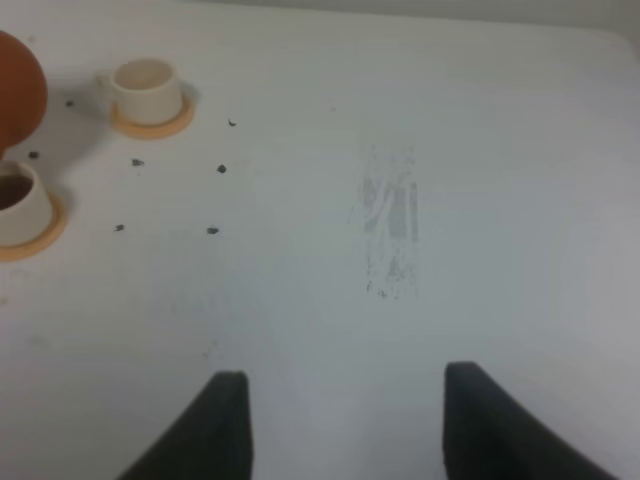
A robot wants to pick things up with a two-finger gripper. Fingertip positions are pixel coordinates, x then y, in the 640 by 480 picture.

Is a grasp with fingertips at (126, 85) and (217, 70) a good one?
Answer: No

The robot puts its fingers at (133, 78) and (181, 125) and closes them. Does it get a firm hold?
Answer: Yes

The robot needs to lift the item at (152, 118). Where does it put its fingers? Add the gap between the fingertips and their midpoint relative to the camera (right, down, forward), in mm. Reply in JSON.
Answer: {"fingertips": [[96, 111], [194, 96]], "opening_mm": 84, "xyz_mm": [-149, -122, 530]}

